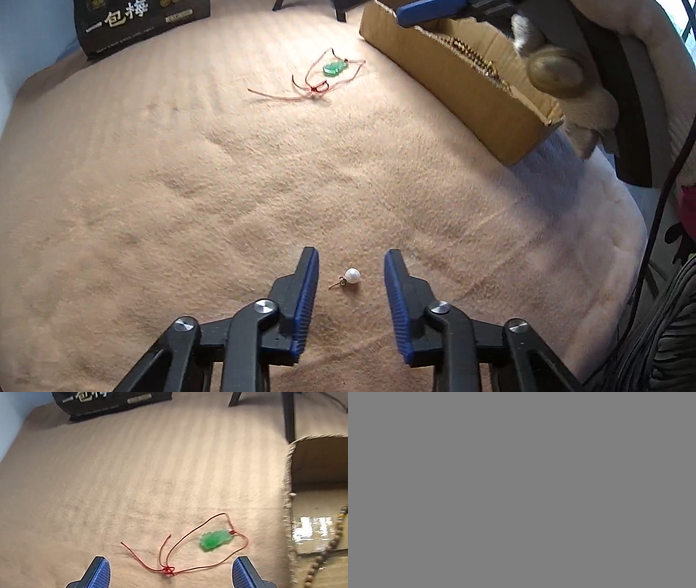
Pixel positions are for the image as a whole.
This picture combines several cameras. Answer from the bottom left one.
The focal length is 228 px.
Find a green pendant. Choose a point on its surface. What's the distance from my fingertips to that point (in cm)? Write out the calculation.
Where the fingertips would meet: pixel (173, 563), depth ≈ 12.9 cm
Green pendant: pixel (215, 540), depth ≈ 21.7 cm
Ahead = object depth - fingertip depth = 21.7 - 12.9 = 8.8 cm
Right of the fingertips ≈ 4.2 cm
Down from the fingertips ≈ 0.2 cm
Straight-line distance = sqrt(ahead^2 + right^2 + down^2) = sqrt(8.8^2 + 4.2^2 + 0.2^2) = 9.8 cm
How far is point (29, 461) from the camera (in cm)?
42.1
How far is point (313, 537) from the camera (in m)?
0.179
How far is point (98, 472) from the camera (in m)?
0.326
